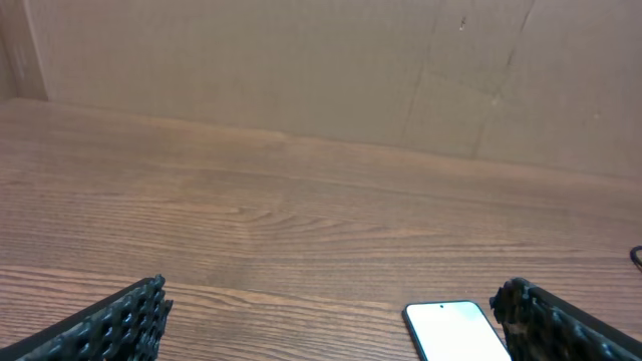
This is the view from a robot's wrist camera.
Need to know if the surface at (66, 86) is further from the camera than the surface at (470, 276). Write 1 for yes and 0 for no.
1
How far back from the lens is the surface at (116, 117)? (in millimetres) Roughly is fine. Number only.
575
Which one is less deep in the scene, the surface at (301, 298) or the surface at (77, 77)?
surface at (301, 298)
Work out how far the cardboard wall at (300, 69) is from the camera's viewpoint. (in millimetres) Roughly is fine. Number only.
564
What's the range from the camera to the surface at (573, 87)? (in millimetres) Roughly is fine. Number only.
572
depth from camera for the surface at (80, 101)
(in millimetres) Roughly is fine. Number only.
595
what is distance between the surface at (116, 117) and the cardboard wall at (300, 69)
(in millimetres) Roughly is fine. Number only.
338
